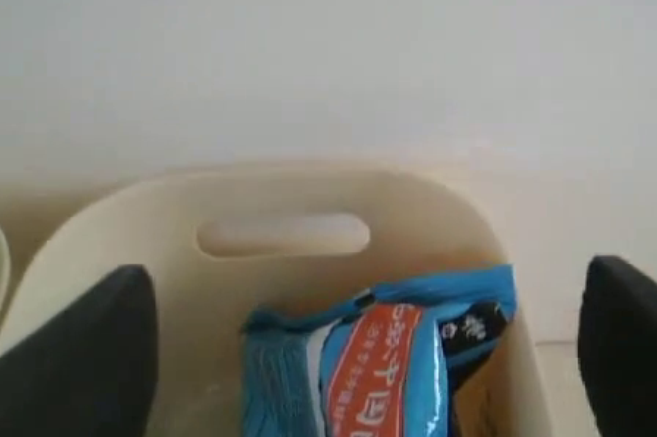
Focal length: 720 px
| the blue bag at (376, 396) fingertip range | 5.4 inches. |
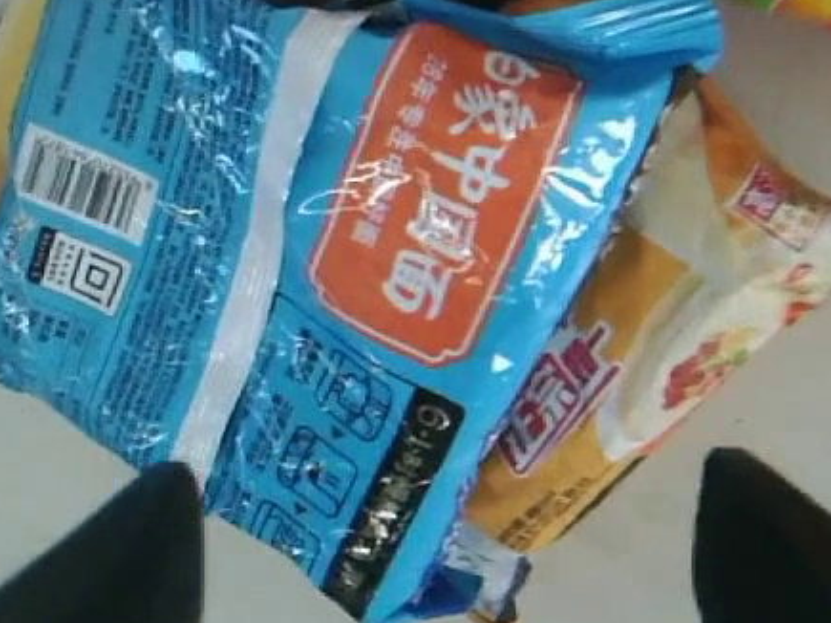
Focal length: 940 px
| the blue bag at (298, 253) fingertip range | 3.4 inches. |
